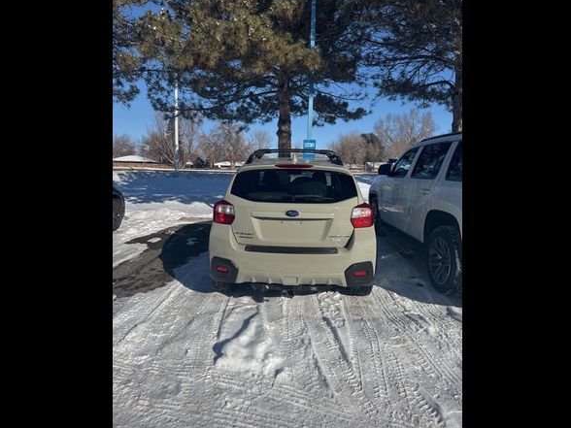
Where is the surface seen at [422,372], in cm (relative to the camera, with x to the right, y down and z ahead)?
(101, 116, 210)

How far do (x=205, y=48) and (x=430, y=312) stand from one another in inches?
311

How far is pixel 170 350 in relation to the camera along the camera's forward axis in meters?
2.31

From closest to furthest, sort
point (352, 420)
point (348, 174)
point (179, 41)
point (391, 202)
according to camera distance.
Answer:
1. point (352, 420)
2. point (348, 174)
3. point (391, 202)
4. point (179, 41)

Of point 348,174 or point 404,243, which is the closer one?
point 348,174

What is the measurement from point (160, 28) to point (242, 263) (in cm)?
721

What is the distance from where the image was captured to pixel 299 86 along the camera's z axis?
36.7ft

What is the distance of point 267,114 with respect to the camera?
12.7 m

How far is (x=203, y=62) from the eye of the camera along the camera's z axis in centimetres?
796

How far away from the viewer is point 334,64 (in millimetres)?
9392

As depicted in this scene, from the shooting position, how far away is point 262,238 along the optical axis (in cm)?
275

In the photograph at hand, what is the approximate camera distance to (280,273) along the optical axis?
2.72 meters

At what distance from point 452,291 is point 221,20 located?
26.7 feet

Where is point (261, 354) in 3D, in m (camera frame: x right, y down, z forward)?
(-0.18, 1.09, 2.23)

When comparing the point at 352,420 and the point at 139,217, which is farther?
the point at 139,217

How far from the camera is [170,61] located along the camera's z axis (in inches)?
304

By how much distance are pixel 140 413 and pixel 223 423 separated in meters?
0.52

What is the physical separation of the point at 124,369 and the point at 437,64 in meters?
12.3

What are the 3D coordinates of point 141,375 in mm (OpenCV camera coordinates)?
(-1026, 1147, 2044)

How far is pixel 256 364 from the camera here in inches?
83.4

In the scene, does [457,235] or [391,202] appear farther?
[391,202]

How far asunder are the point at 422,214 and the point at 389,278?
3.13ft

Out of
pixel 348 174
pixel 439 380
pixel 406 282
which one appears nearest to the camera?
pixel 439 380
